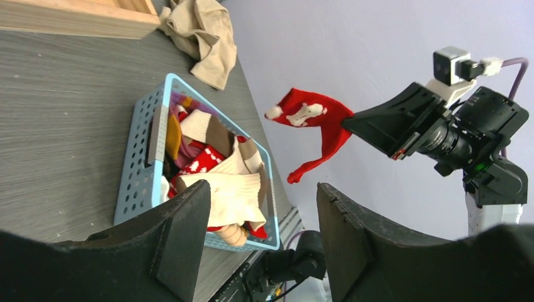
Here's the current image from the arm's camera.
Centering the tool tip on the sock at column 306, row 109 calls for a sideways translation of 0.055 m right.
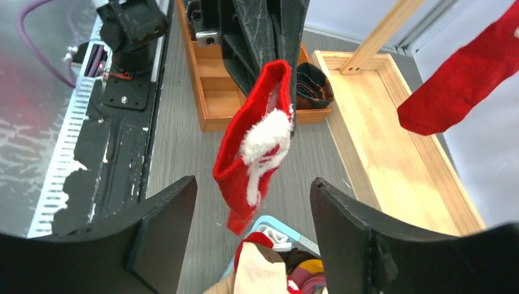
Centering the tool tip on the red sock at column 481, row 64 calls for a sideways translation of 0.267 m right.
